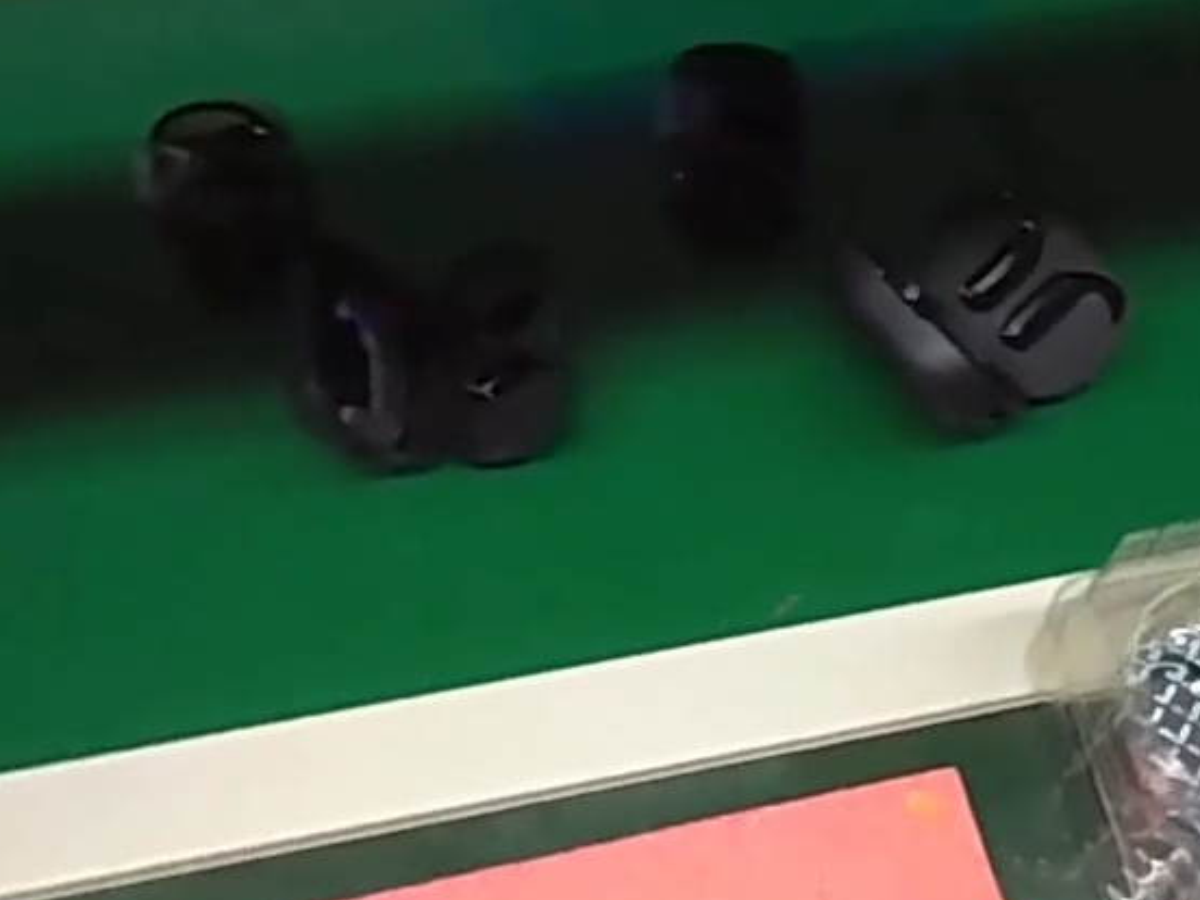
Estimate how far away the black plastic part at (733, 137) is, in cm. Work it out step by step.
Endpoints: (733, 43), (733, 257)
Actual size ≈ 8.8 cm
Size in the image = 257 − 43 = 214 px
Focal length ≈ 1340 px
Depth = focal length × actual size ÷ size in the image = 1340 × 8.8 ÷ 214 = 55.1 cm
